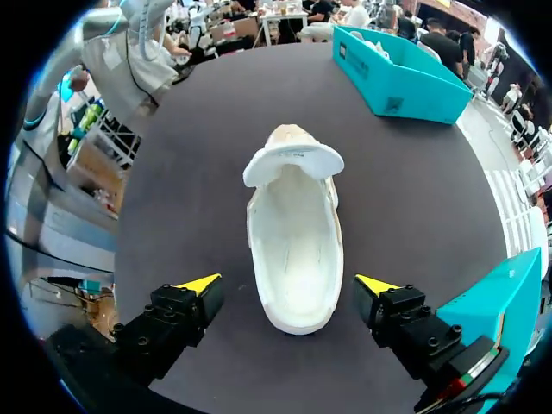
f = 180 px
1. Which one is closer to the lens, pixel [293, 100] or pixel [354, 323], in this image?
Pixel [354, 323]
2. how far between pixel [354, 323] and pixel [186, 195]
Say it as you would aloud.
Thirty-five centimetres
3. Camera distance of pixel [220, 199]? Say it as you would aloud.
Twenty-nine centimetres
4. Compute the depth of pixel [405, 235] in camera coordinates. Say it as you would aloud.
Twenty-four centimetres
5. How far is pixel [186, 195] from where the picture was taken? Say it as you would aloud.
Thirty centimetres
6. How much distance lies between pixel [405, 235] and pixel [220, 199], point to point? Say it as you would aloud.
Thirty-one centimetres
7. distance camera pixel [203, 175]
Say it as you would aloud.
Thirty-one centimetres
